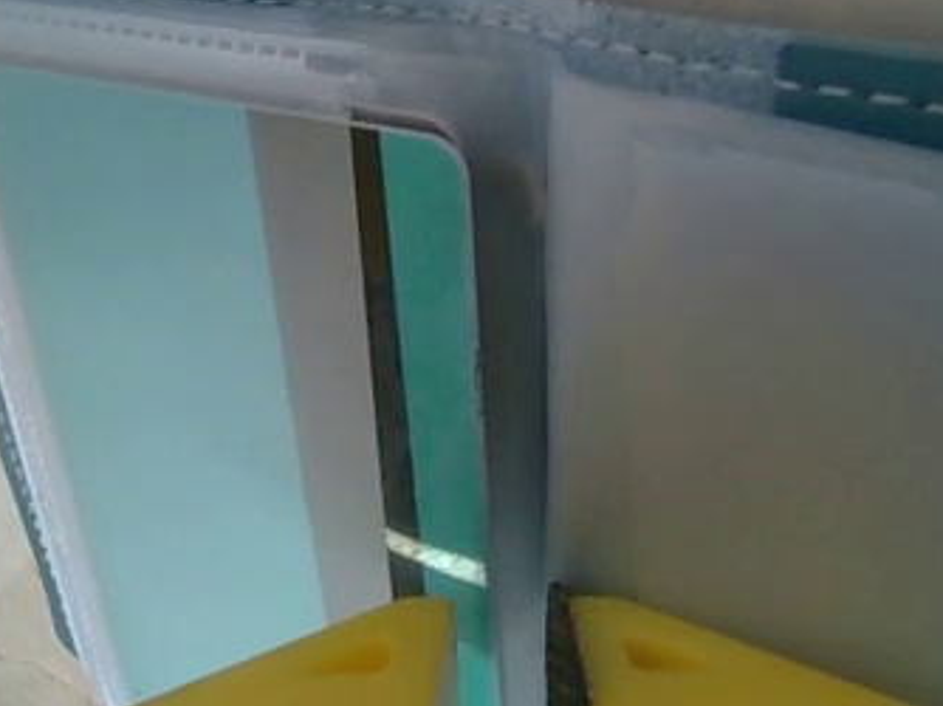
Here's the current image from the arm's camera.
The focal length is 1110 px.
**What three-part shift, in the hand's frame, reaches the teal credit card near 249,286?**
2.2 cm left, 2.7 cm up, 1.5 cm forward

